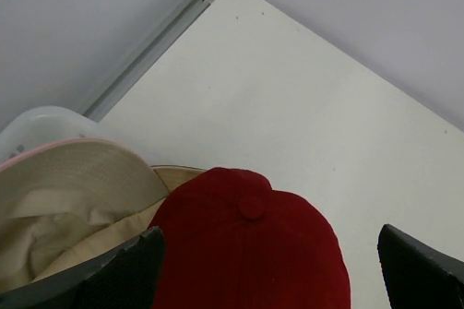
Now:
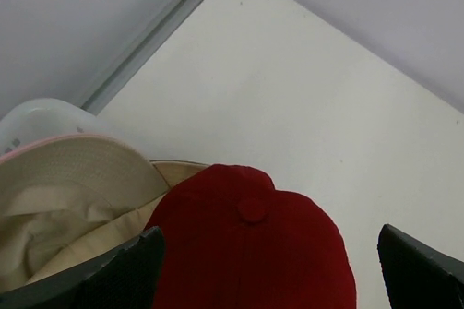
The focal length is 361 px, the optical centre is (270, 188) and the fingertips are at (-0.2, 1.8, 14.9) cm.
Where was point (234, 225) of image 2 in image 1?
[234, 222]
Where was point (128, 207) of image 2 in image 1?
[129, 211]
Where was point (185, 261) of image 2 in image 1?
[188, 256]
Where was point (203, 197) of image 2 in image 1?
[204, 197]
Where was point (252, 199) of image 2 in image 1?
[251, 198]
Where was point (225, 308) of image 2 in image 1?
[226, 300]
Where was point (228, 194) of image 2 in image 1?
[228, 194]
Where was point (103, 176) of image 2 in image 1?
[106, 180]
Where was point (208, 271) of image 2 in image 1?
[210, 265]
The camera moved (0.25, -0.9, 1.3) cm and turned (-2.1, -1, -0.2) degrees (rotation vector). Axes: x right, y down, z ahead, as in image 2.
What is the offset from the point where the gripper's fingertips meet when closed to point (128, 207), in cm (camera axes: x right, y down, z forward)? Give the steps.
Same point in image 1: (129, 211)
Lens distortion: small
Without the rotation = (129, 211) rotated by (2.1, 1, 0.2) degrees = (136, 197)
Shift in y = 197 - 207 = -10 px
Pixels from centre = 197 - 188 = 9 px
Depth = (focal length * move down - pixels from centre * move ahead) / shift = (361 * (-0.9) - 9 * 1.3) / (-10) = (-324.9 - 11.7) / (-10) = -336.6 / (-10) = 33.7 cm
Right of the camera = (x - centre x) * depth / focal length = (128 - 270) * 33.7 / 361 = -13.3 cm
Down from the camera = (y - centre y) * depth / focal length = (207 - 188) * 33.7 / 361 = 1.8 cm
Offset = (right, down, depth) - fingertips = (-13.3, 1.8, 33.7) - (-0.2, 1.8, 14.9) = (-13.1, 0.0, 18.8) cm
Is that point where the fingertips would close? no
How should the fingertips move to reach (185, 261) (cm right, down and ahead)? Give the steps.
Same point in image 1: (188, 256)
Lens distortion: small
Without the rotation = (188, 256) rotated by (2.1, 1, 0.2) degrees = (195, 242)
Shift in y = 242 - 261 = -19 px
Pixels from centre = 242 - 188 = 54 px
Depth = (focal length * move down - pixels from centre * move ahead) / shift = (361 * (-0.9) - 54 * 1.3) / (-19) = (-324.9 - 70.2) / (-19) = -395.1 / (-19) = 20.8 cm
Right of the camera = (x - centre x) * depth / focal length = (185 - 270) * 20.8 / 361 = -4.9 cm
Down from the camera = (y - centre y) * depth / focal length = (261 - 188) * 20.8 / 361 = 4.2 cm
Offset = (right, down, depth) - fingertips = (-4.9, 4.2, 20.8) - (-0.2, 1.8, 14.9) = (-4.7, 2.4, 5.9) cm
Is that point where the fingertips would close? no
